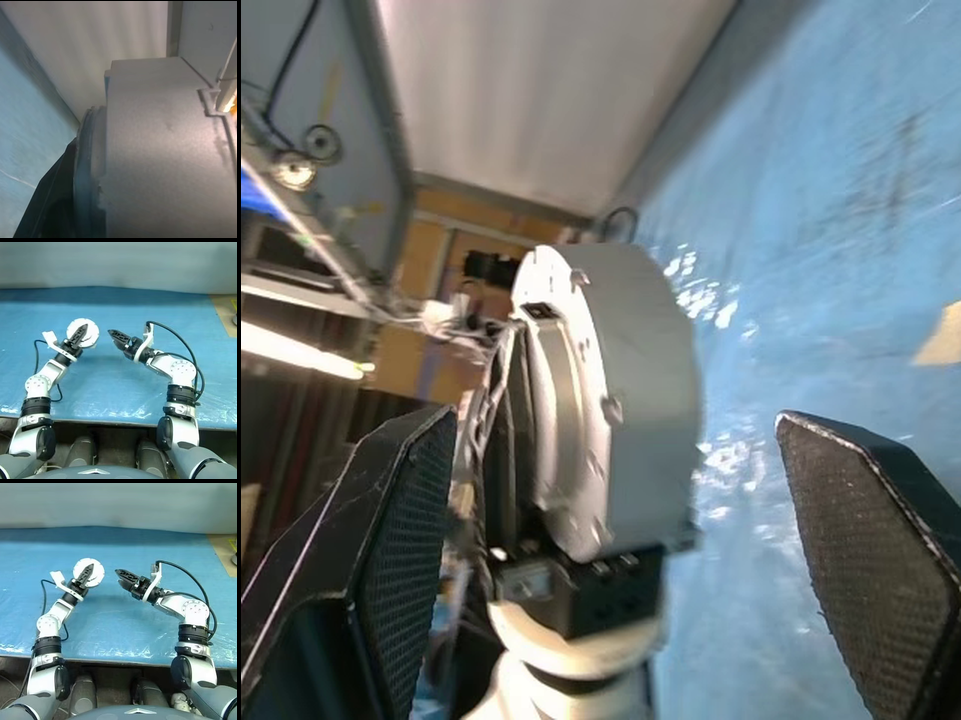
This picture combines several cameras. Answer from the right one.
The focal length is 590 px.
Please identify which of point x=917, y=57 and the motor housing at x=641, y=389 is nearest the camera.
Looks like the motor housing at x=641, y=389.

Given 220 mm, is point x=726, y=287 nearer the camera than that? Write 1 for yes and 0 for no.
0

Point x=722, y=323 or point x=565, y=334, which one's closer?
Point x=565, y=334 is closer to the camera.

How far from the camera would you say point x=538, y=364 is (mm)?
The camera is 149 mm from point x=538, y=364.

Point x=725, y=283 is how far from the camera (mm)?
Maybe 478 mm.

